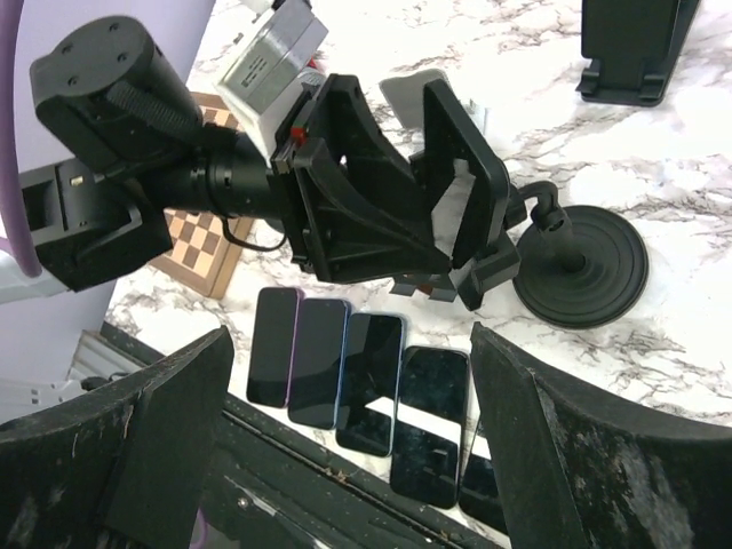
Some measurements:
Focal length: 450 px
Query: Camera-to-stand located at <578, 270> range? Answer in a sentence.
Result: The z-distance from the camera to the stand located at <578, 270> is 39.3cm.
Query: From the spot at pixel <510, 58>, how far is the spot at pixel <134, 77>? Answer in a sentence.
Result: The distance of the spot at pixel <510, 58> from the spot at pixel <134, 77> is about 40.4cm.
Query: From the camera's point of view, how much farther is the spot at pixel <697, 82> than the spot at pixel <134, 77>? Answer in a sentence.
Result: Along the depth axis, the spot at pixel <697, 82> lies beyond the spot at pixel <134, 77> by 17.2cm.
